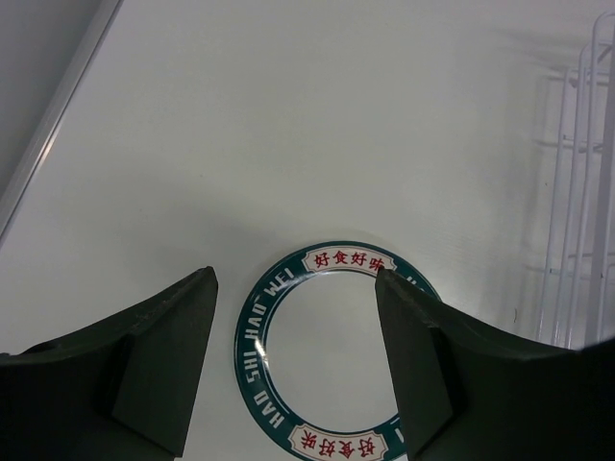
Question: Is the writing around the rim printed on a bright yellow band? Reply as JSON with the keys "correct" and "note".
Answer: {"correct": false, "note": "The band around the rim is dark green, not bright yellow."}

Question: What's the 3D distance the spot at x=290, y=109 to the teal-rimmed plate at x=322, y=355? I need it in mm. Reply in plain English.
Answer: It comes to 226 millimetres.

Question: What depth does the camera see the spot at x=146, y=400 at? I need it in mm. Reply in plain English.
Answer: The depth is 87 millimetres.

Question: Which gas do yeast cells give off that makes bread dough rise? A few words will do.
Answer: Carbon dioxide

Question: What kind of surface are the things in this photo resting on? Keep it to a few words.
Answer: A plain, pale flat surface

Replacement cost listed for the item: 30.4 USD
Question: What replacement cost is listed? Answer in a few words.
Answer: 30.4 USD

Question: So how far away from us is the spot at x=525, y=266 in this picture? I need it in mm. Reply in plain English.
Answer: Looks like 313 millimetres.

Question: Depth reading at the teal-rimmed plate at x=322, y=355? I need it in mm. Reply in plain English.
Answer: 313 millimetres.

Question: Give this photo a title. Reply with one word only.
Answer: Dinnerware

